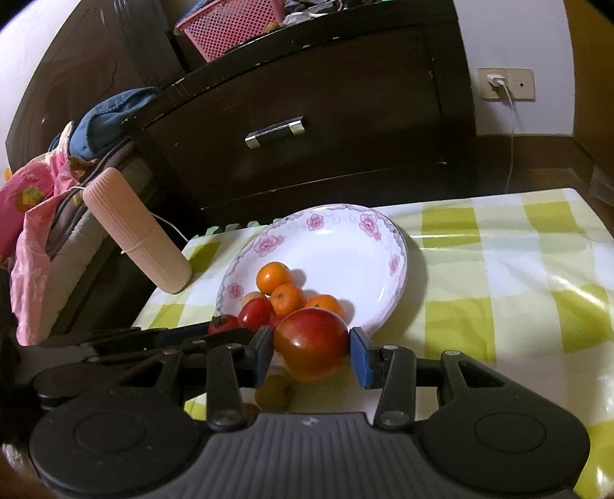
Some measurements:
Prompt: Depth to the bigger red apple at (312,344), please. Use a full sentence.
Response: The bigger red apple at (312,344) has a depth from the camera of 12.8 centimetres.

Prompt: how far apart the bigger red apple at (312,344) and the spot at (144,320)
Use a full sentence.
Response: The estimated distance from the spot at (144,320) to the bigger red apple at (312,344) is 32.7 centimetres.

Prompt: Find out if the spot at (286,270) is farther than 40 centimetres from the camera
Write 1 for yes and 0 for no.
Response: 0

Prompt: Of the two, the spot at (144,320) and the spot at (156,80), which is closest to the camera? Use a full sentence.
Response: Weighing the spot at (144,320) against the spot at (156,80) for camera distance, the nearer is the spot at (144,320).

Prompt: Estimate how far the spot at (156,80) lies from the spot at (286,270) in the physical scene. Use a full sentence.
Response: distance from the spot at (286,270) to the spot at (156,80) is roughly 67.1 centimetres

